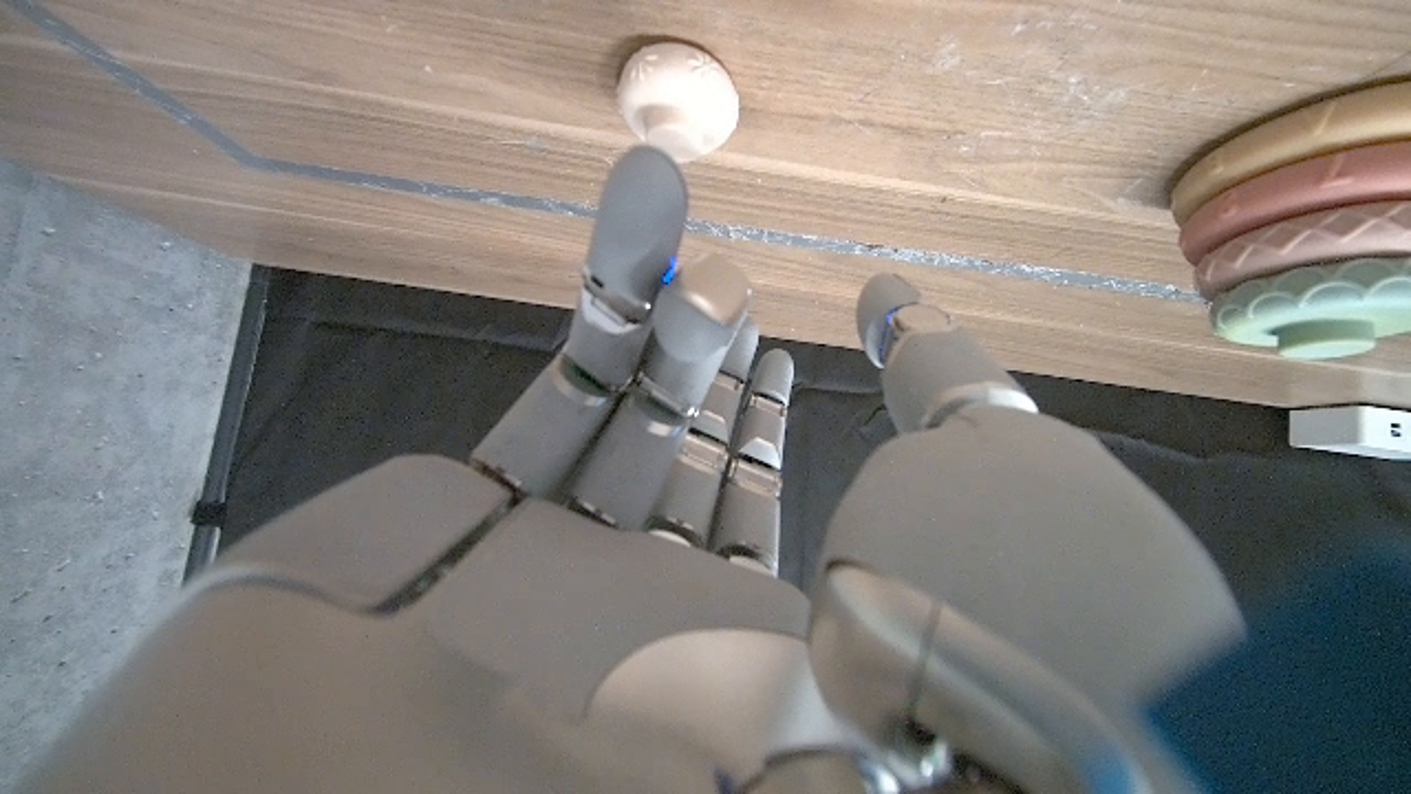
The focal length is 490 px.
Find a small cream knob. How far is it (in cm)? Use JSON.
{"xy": [675, 89], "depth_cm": 19.3}
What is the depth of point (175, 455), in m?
0.53
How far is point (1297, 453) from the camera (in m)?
0.63
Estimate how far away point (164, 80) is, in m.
0.26
